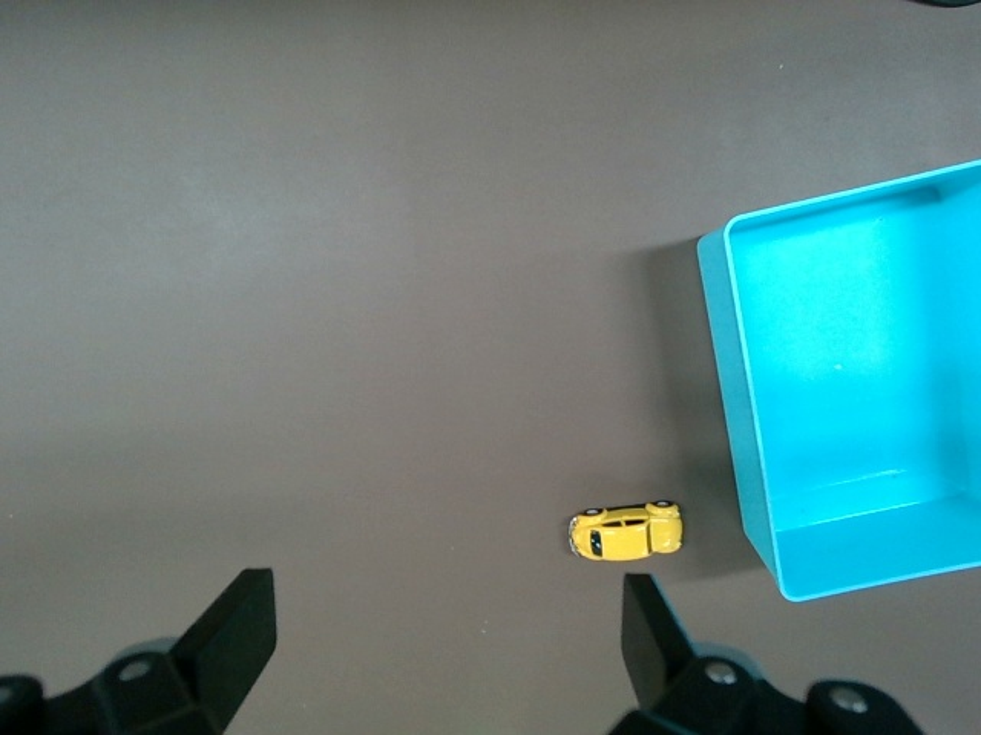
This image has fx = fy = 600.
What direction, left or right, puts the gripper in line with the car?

Right

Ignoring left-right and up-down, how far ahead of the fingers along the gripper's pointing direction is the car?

38.1 cm

